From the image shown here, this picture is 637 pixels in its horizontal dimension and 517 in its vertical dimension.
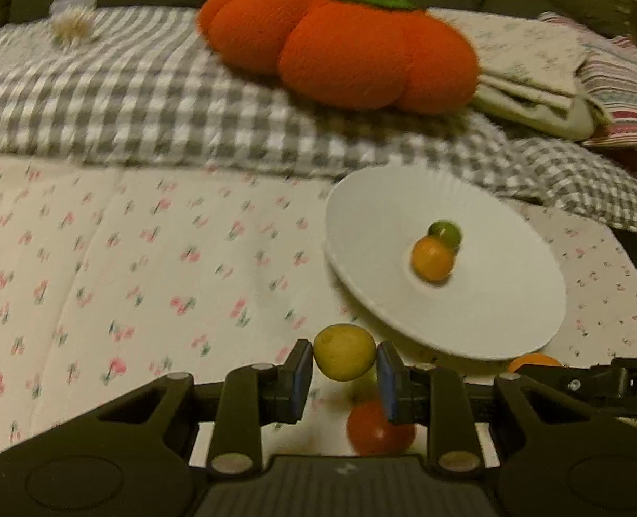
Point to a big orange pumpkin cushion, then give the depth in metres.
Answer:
(344, 50), 0.327 metres

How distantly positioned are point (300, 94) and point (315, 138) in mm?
60

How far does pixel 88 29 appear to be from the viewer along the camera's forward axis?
420mm

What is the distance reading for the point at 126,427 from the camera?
6.7 centimetres

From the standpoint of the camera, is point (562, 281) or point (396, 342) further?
point (562, 281)

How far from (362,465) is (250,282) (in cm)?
22.1

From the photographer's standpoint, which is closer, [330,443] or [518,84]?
[330,443]

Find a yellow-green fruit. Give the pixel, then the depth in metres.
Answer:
[344, 352], 0.154 metres

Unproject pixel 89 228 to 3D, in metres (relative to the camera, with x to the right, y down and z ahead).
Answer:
(-0.191, -0.024, 0.280)

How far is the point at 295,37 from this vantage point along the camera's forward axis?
0.326 meters

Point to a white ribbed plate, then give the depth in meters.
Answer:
(496,308), 0.286 meters

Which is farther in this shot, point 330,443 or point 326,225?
point 326,225

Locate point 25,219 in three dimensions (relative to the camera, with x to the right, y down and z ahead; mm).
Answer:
(-261, -34, 270)

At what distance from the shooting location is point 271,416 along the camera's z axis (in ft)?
0.342

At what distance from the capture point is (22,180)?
0.297 m

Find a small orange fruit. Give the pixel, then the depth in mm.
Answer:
(432, 260), 292 mm

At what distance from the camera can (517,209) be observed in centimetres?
40.0

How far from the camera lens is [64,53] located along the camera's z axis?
37.9 cm

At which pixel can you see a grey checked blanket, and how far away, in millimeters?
(90, 96), 323 millimeters

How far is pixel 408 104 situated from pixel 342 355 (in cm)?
32.2

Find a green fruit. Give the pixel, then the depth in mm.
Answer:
[446,232], 317 mm

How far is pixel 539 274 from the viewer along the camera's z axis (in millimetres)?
301

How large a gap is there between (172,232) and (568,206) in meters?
0.475
